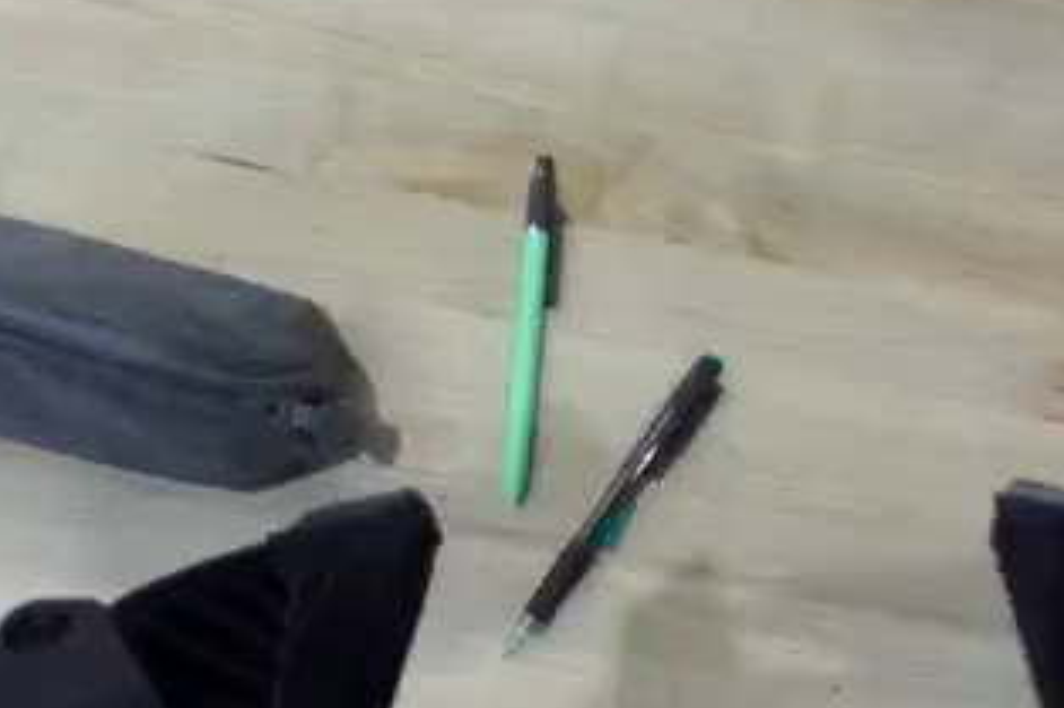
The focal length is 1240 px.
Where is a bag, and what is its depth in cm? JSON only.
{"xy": [32, 347], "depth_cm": 41.5}
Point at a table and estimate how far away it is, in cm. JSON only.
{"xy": [1031, 218], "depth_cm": 52.8}
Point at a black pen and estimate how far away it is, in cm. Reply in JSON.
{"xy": [628, 496], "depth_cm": 50.2}
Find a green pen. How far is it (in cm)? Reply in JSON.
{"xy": [530, 333], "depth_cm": 50.8}
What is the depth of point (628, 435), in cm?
51.0
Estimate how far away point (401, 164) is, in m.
0.525
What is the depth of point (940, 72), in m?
0.538
